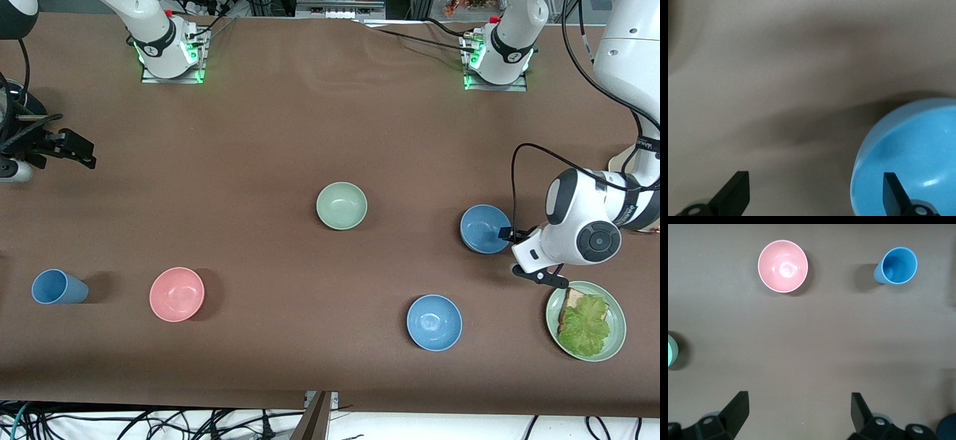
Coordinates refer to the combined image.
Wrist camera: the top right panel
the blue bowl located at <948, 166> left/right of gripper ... right
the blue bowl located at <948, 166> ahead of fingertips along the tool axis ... 40 millimetres
